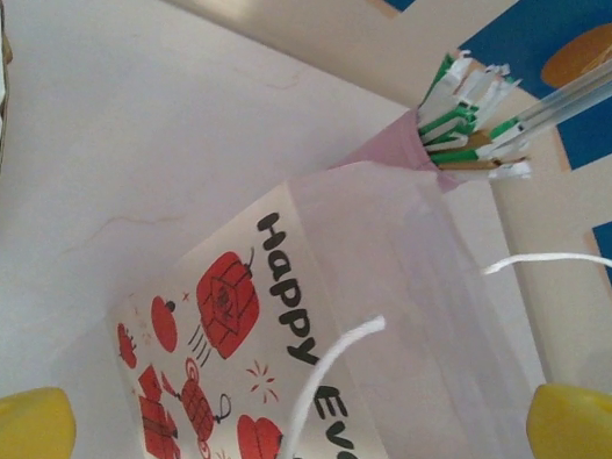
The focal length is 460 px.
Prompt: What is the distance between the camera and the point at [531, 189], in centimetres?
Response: The point at [531, 189] sits about 87.8 centimetres away.

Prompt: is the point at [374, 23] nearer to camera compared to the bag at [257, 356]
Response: Nope.

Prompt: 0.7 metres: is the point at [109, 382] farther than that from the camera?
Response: Nope.

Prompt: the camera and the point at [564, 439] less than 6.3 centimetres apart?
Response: Nope.

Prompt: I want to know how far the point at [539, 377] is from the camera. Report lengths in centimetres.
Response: The point at [539, 377] sits about 75.1 centimetres away.

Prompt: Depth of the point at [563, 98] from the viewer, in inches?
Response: Close to 32.8 inches.

